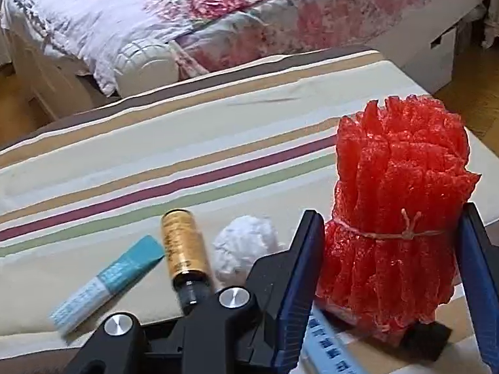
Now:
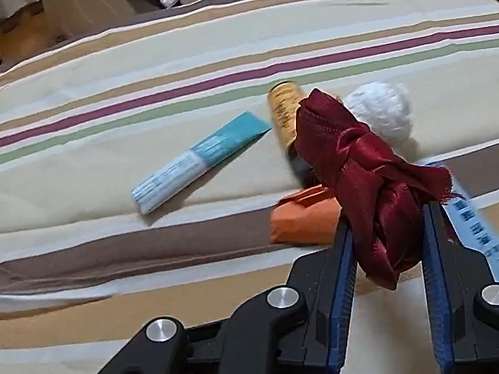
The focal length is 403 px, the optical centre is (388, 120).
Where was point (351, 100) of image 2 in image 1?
[223, 236]
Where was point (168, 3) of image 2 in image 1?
[107, 92]
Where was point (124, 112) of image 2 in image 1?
[51, 228]
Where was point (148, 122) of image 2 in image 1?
[69, 241]
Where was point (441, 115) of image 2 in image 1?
hidden
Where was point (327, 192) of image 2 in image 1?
hidden
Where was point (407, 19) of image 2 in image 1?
[313, 117]
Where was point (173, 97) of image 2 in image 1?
[90, 214]
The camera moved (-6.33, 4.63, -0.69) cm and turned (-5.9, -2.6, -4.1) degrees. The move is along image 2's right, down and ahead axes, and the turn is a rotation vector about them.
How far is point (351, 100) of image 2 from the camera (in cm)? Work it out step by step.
Match in image 1: (223, 236)
Lens distortion: too large to triangulate
Depth by eye ≈ 21.7 cm
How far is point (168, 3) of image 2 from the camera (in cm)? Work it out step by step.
Match in image 1: (107, 92)
Lens distortion: too large to triangulate
Depth by eye ≈ 48.1 cm
